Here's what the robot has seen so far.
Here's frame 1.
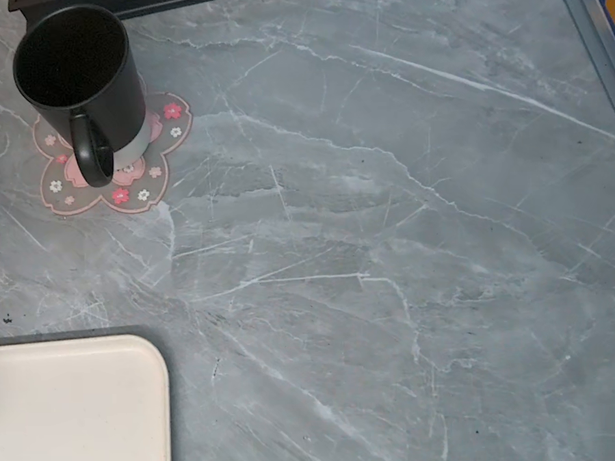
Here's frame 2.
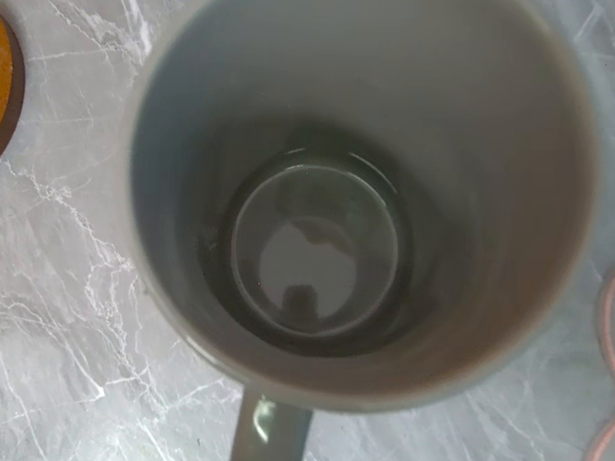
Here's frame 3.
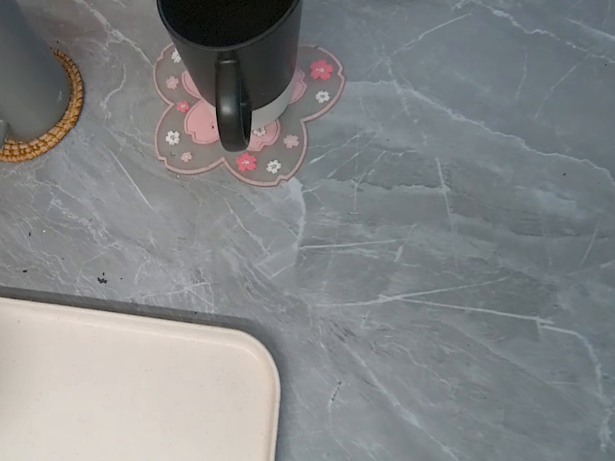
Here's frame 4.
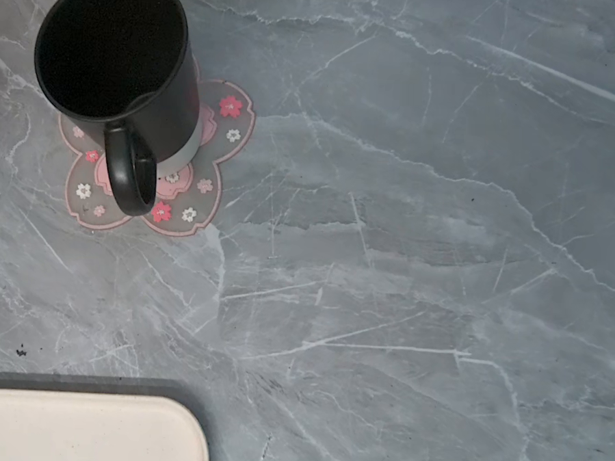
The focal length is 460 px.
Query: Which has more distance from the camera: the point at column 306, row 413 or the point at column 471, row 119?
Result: point at column 471, row 119
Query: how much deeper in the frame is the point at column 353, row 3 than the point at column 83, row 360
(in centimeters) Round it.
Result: 8
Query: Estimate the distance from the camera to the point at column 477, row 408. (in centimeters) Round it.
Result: 30
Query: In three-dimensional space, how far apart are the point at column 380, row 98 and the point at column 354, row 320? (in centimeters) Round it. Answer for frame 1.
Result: 19
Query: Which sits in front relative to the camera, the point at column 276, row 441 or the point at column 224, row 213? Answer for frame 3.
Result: point at column 276, row 441
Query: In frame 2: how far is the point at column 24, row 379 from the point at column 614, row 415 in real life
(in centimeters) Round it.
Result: 24
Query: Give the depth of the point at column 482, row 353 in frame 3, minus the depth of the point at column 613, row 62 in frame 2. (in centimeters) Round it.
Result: 9
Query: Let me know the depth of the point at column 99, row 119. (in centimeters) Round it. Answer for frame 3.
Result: 36
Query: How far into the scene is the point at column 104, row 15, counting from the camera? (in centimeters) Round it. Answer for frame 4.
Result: 27
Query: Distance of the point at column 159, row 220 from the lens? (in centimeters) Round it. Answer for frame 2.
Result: 9
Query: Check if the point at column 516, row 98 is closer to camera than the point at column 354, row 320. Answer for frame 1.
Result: no
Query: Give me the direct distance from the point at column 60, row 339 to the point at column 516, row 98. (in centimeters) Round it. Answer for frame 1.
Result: 42
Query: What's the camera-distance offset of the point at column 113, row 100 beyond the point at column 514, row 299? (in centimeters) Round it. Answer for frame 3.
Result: 5
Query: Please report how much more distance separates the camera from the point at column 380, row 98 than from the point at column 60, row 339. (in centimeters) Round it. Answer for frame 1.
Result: 10
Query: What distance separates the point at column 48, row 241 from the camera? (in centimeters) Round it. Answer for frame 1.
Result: 36
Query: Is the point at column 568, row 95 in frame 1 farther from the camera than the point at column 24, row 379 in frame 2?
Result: yes
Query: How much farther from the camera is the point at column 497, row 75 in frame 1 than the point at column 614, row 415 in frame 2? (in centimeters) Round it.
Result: 25
